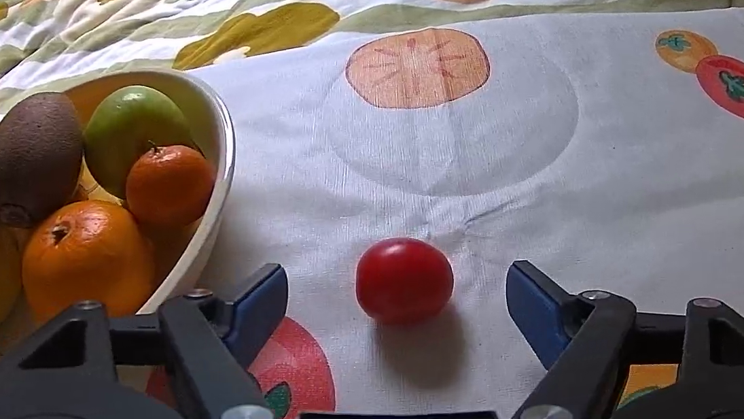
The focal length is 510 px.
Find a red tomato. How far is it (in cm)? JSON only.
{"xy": [404, 279], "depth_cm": 16.6}
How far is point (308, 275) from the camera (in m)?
0.20
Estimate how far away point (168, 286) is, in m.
0.15
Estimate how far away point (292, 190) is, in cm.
22.8
